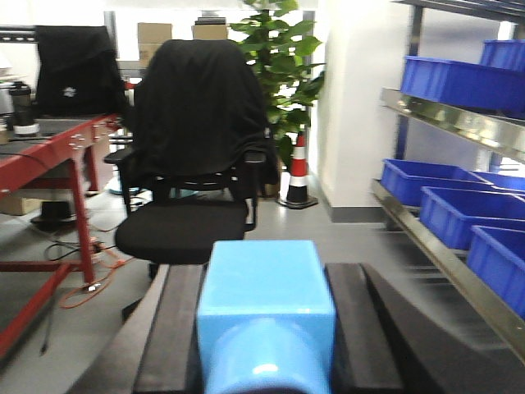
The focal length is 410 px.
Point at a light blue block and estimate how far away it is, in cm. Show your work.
Pixel: (264, 319)
Endpoints: (197, 317), (335, 317)
Apparent size = 335 − 197 = 138 px
Physical size ≈ 2.9 cm
Depth = focal length × physical size / apparent size = 410 × 2.9 / 138 = 8.6 cm
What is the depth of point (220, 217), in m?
1.647
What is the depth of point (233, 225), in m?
1.576
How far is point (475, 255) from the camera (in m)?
1.439
